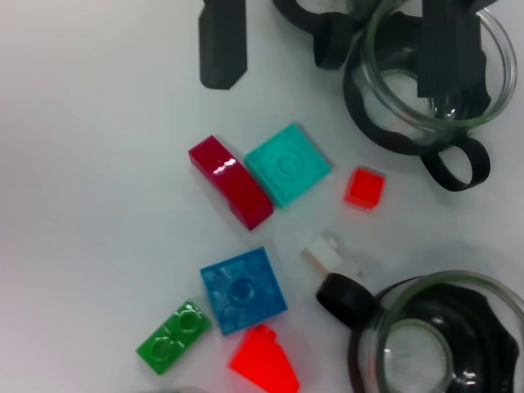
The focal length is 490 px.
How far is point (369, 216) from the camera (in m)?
0.254
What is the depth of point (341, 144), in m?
0.264
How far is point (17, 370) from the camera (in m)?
0.212
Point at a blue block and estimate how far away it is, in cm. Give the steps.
Location: (244, 294)
Endpoints: (231, 259), (256, 323)
Span in the image = sqrt((256 - 231)^2 + (323 - 259)^2) = 69 px
Physical span ≈ 3.1 cm
Distance from the camera = focal length * physical span / span in the image = 490 * 3.1 / 69 = 22.0 cm
